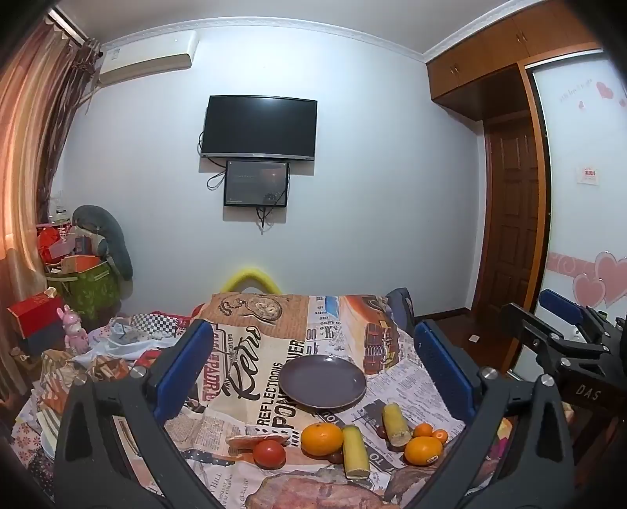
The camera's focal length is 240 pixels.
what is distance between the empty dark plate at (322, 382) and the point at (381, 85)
2.00 m.
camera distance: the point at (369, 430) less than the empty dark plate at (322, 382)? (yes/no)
Yes.
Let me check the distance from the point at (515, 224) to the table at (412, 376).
1.91 m.
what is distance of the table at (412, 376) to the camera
0.50 m.
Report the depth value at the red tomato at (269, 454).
0.25 m.
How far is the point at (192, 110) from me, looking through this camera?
1.27 m.
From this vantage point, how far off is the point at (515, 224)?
1.53 m.
